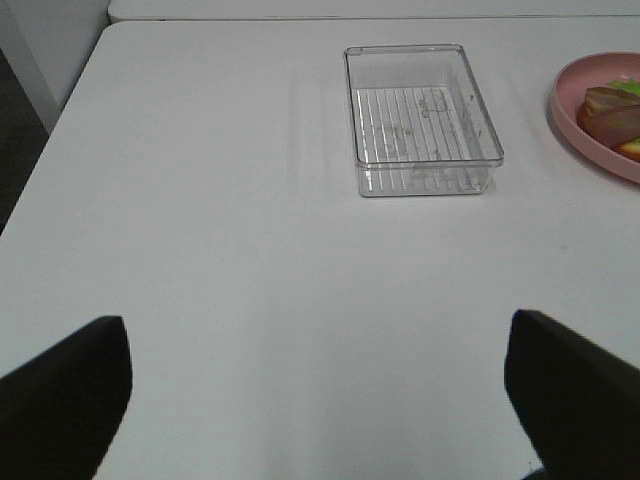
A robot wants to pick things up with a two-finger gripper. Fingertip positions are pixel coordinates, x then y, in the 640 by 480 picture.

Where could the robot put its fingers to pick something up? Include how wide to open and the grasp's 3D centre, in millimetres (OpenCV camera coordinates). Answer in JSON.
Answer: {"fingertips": [[441, 104], [484, 93]], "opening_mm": 54, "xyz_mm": [158, -129, 540]}

